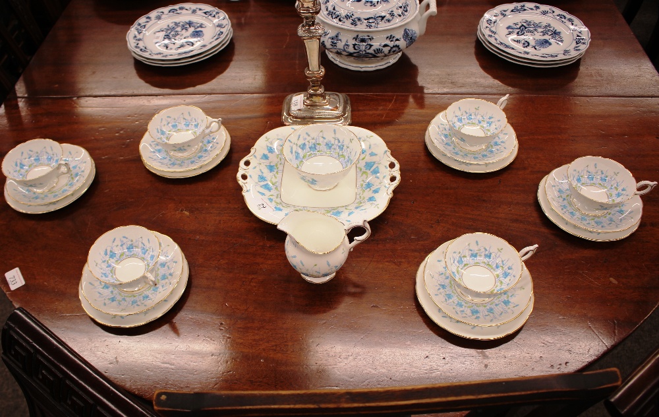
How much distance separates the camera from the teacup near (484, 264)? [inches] About 37 inches from the camera.
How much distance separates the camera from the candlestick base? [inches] About 47 inches from the camera.
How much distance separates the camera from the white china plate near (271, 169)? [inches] About 42 inches from the camera.
